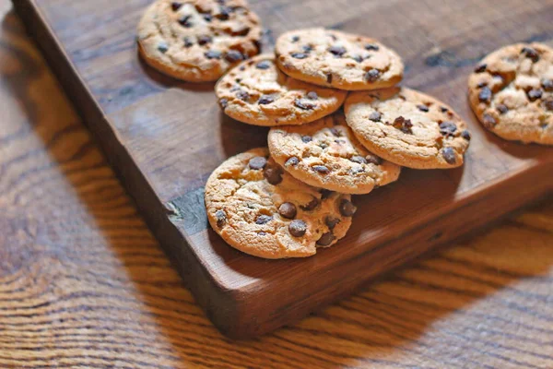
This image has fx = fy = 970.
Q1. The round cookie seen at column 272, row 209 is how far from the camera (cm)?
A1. 40.9

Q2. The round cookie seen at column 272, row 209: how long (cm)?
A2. 6.2

